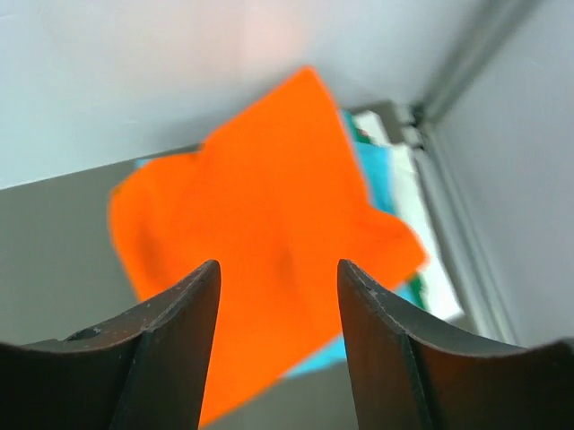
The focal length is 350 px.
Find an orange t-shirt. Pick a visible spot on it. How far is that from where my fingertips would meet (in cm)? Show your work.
Where the fingertips would meet: at (278, 265), depth ≈ 14.9 cm
Orange t-shirt: at (269, 215), depth ≈ 26.3 cm
Forward = object depth − fingertip depth = 26.3 − 14.9 = 11.4 cm
Right of the fingertips ≈ -0.9 cm
Down from the fingertips ≈ -2.2 cm
Distance = √(forward² + right² + down²) = √(11.4² + (-0.9)² + (-2.2)²) = 11.6 cm
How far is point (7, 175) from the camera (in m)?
0.355
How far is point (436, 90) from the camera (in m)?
0.377
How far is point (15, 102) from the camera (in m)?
0.267
